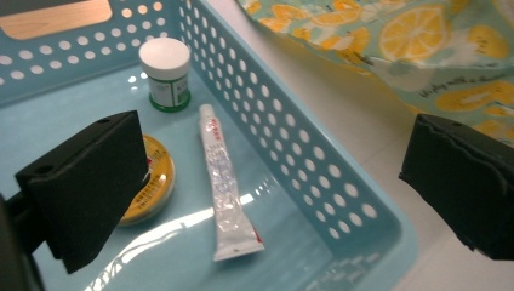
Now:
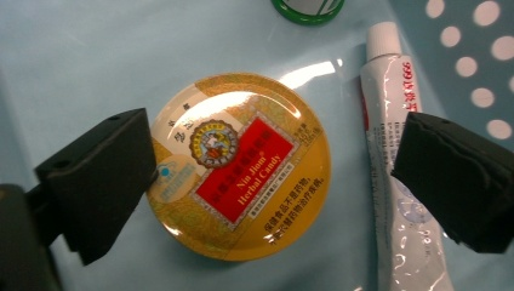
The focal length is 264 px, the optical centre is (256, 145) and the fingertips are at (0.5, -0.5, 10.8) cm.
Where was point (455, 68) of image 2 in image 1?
[241, 119]
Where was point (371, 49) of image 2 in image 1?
[199, 117]
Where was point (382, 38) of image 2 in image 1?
[204, 111]
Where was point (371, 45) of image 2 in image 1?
[199, 115]
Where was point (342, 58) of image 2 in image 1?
[190, 125]
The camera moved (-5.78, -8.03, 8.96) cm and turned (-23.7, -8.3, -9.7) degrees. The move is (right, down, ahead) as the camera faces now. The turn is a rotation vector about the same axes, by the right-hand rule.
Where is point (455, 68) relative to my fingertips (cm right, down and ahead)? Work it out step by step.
In image 1: (241, 119)
Lens distortion: small
Corrected for the turn = (241, 119) rotated by (23.7, 8.3, 9.7) degrees = (296, -2)
Parallax in x = 296 - 455 = -159 px
Pixels from centre = 296 - 256 = 40 px
Depth = (focal length × move right - pixels from centre × move ahead) / parallax = (264 × (-5.78) - 40 × 8.96) / (-159) = (-1525.92 - 358.4) / (-159) = -1884.32 / (-159) = 11.9 cm
Right of the camera = (x - centre x) × depth / focal length = (455 - 256) × 11.9 / 264 = 9.0 cm
Down from the camera = (y - centre y) × depth / focal length = (68 - 145) × 11.9 / 264 = -3.5 cm
Offset = (right, down, depth) - fingertips = (9.0, -3.5, 11.9) - (0.5, -0.5, 10.8) = (8.5, -3.0, 1.1) cm
Would the fingertips close on that exact spot? no
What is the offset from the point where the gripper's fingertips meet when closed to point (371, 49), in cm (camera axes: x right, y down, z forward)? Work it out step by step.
In image 1: (199, 117)
Lens distortion: small
Corrected for the turn = (199, 117) rotated by (23.7, 8.3, 9.7) degrees = (249, -11)
Parallax in x = 249 - 371 = -122 px
Pixels from centre = 249 - 256 = -7 px
Depth = (focal length × move right - pixels from centre × move ahead) / parallax = (264 × (-5.78) - (-7) × 8.96) / (-122) = (-1525.92 - (-62.72)) / (-122) = -1463.2 / (-122) = 12.0 cm
Right of the camera = (x - centre x) × depth / focal length = (371 - 256) × 12.0 / 264 = 5.2 cm
Down from the camera = (y - centre y) × depth / focal length = (49 - 145) × 12.0 / 264 = -4.4 cm
Offset = (right, down, depth) - fingertips = (5.2, -4.4, 12.0) - (0.5, -0.5, 10.8) = (4.7, -3.9, 1.2) cm
Would the fingertips close on that exact spot? no
